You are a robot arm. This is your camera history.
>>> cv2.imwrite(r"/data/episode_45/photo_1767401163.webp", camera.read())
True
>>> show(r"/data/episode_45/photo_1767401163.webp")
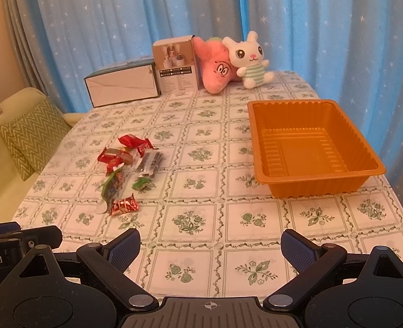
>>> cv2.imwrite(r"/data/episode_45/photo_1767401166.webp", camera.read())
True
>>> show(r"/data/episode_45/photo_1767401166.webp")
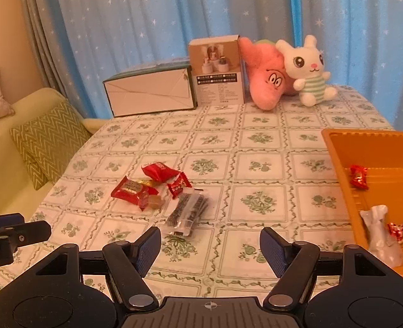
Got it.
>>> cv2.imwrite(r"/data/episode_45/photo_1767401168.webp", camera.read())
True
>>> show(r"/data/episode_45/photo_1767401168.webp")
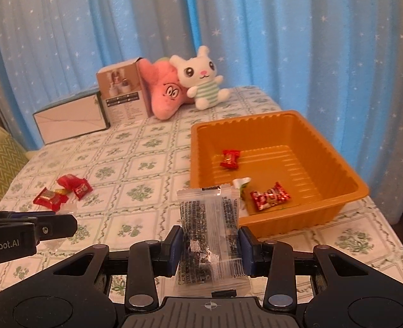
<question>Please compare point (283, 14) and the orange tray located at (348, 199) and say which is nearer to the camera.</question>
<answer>It looks like the orange tray located at (348, 199) is nearer.</answer>
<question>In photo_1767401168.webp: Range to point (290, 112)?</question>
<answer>Roughly 45.4 cm from the viewpoint.</answer>
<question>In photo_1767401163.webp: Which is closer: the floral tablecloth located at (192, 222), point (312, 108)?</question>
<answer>Looks like the floral tablecloth located at (192, 222).</answer>
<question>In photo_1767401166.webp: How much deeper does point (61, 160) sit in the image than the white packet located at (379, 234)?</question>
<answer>Approximately 89.8 cm.</answer>
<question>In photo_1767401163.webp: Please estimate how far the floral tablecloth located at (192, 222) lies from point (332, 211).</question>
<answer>roughly 22.7 cm</answer>
